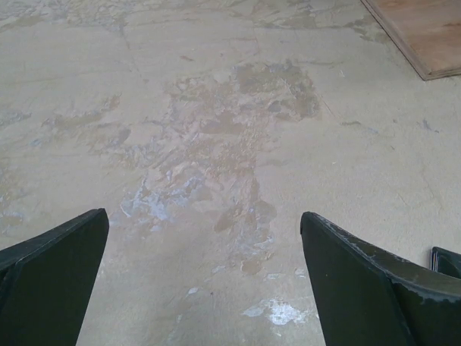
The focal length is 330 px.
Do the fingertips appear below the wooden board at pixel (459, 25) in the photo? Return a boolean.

true

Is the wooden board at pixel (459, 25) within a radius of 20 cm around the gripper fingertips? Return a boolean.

false

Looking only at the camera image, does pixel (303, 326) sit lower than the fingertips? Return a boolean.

true

